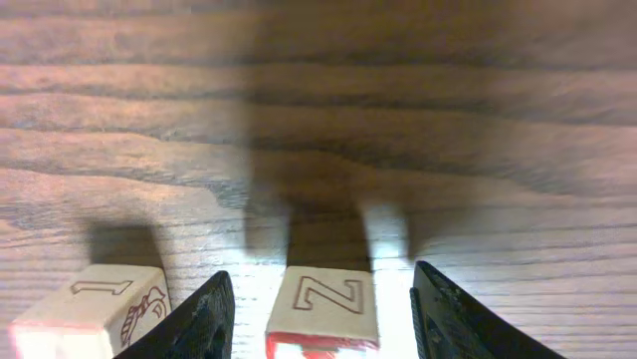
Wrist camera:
Is pixel (47, 24) less than 7 cm from the camera? Reply YES or NO.
NO
Is pixel (495, 150) less than 20 cm from the camera? Reply YES or NO.
YES
Is pixel (242, 37) less than 18 cm from the camera? Reply YES or NO.
YES
Is pixel (30, 263) less than 8 cm from the camera? Reply YES or NO.
NO
Is pixel (268, 154) less than 5 cm from the camera? Reply YES or NO.
NO
Is pixel (266, 54) less than 20 cm from the camera? Reply YES or NO.
YES
Tell me the distance from the camera to pixel (251, 216).
10.5 cm
How far apart, point to point, are pixel (268, 154) and pixel (251, 216)?
2.2 cm
